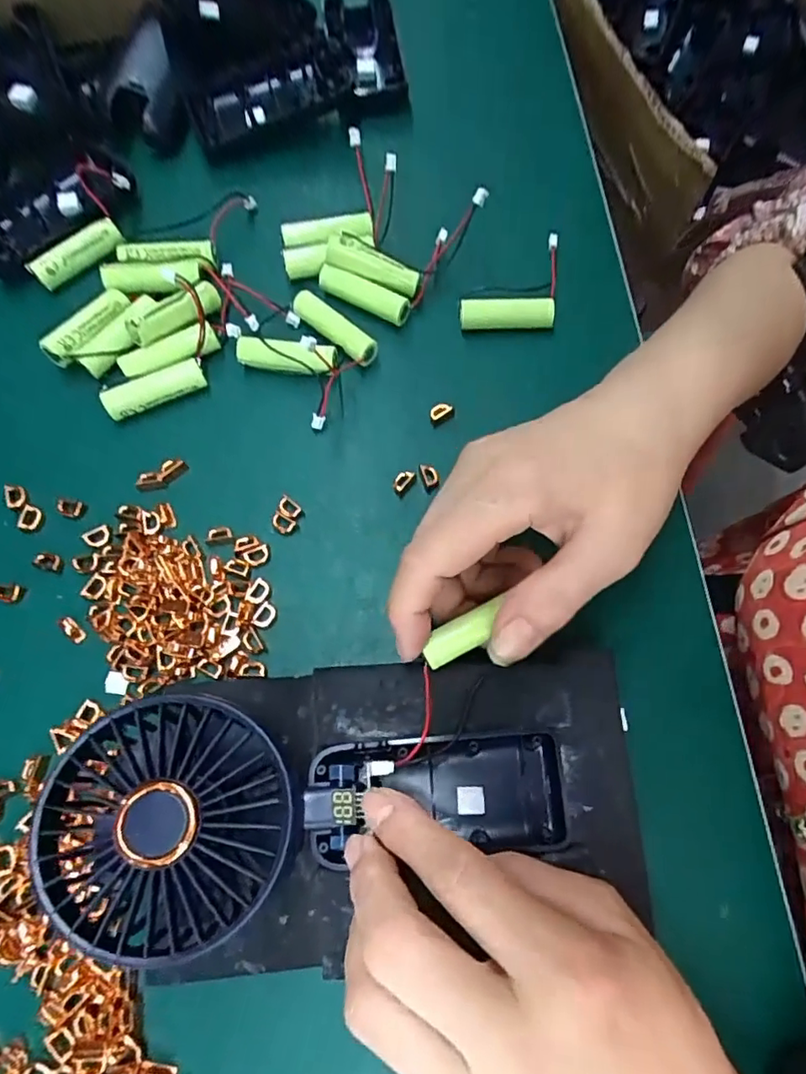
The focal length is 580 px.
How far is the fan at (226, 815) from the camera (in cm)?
22.0
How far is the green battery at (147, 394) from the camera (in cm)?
30.0
